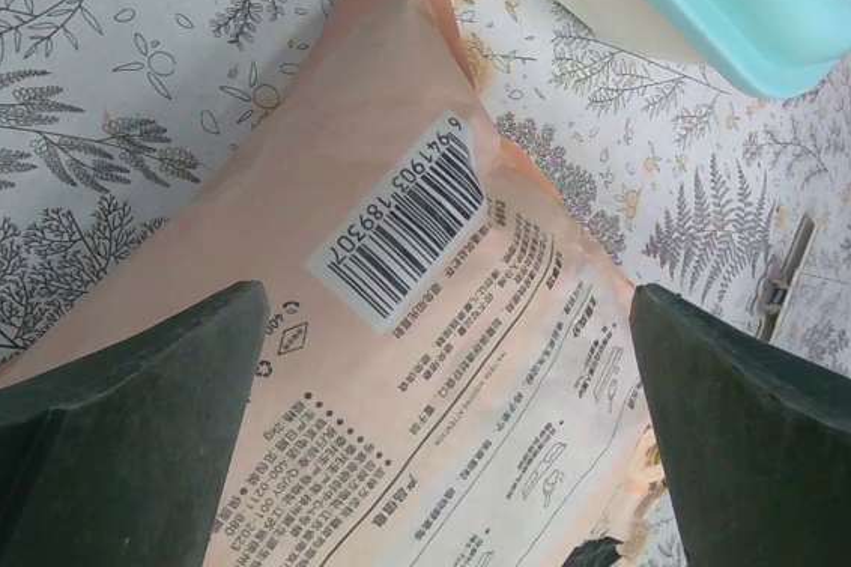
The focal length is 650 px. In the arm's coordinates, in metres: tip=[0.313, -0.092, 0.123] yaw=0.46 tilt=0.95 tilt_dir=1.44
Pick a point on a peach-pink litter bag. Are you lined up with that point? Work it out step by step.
Peach-pink litter bag: at (444, 435)
Spot straight below the gripper: (347, 259)
Offset right in the picture ≈ 0.027 m
Offset up in the picture ≈ -0.058 m
Picture right, in the arm's axes = (cos(yaw), sin(yaw)) = (cos(0.46), sin(0.46)) = (0.896, 0.444)
Picture up, in the arm's axes = (-sin(yaw), cos(yaw)) = (-0.444, 0.896)
Move = offset right × picture right + offset up × picture up = 0.027 × (0.896, 0.444) + (-0.058) × (-0.444, 0.896) = (0.050, -0.040) m
Target = tip + move = (0.313, -0.092) + (0.050, -0.040) = (0.363, -0.132) m
Length of the move = √(0.050² + (-0.040)²) = 0.064 m
Lined up (within 0.02 m)? 0.064 ≥ 0.02, so no
